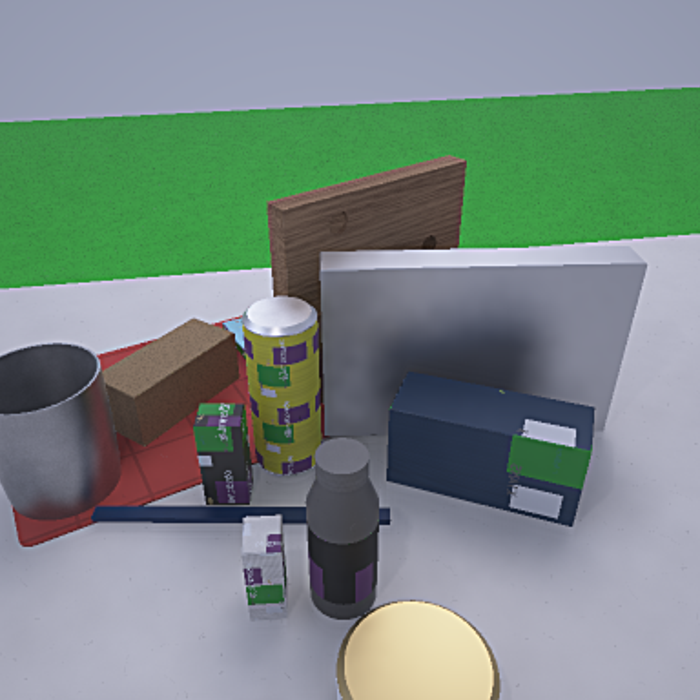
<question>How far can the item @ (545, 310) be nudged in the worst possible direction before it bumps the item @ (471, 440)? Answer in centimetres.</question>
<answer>0.5 centimeters</answer>
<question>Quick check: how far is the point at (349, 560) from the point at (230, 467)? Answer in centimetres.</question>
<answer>12.8 centimeters</answer>
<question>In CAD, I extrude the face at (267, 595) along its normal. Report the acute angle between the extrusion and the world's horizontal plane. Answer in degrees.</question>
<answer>0°</answer>
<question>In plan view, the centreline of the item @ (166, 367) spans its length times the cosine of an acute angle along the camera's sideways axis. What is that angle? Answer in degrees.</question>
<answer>57°</answer>
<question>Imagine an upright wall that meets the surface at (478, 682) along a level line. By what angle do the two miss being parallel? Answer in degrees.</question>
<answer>90°</answer>
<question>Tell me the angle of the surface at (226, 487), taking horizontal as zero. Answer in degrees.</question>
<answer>90°</answer>
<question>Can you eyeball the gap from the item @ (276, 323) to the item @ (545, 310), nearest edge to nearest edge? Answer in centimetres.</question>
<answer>1.1 centimeters</answer>
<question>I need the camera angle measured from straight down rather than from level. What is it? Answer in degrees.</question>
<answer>58°</answer>
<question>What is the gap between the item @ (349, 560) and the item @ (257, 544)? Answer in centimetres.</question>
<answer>1.5 centimeters</answer>
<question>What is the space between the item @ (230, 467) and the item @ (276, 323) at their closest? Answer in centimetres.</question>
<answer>1.1 centimeters</answer>
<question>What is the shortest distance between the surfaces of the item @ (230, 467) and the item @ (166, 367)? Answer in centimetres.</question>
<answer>7.3 centimeters</answer>
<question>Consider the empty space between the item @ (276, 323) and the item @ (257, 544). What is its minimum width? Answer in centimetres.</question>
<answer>9.3 centimeters</answer>
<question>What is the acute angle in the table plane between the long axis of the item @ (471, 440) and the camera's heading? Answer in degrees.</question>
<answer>70°</answer>
